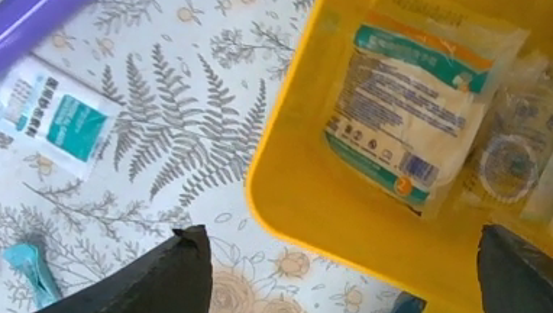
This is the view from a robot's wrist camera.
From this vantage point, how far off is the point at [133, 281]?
10.8 centimeters
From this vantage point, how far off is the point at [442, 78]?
32.8 centimeters
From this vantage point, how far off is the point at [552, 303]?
9.1 centimeters
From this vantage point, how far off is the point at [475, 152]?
33.7 centimeters
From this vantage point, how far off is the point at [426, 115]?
33.6 centimeters
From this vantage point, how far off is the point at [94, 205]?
44.0 centimeters
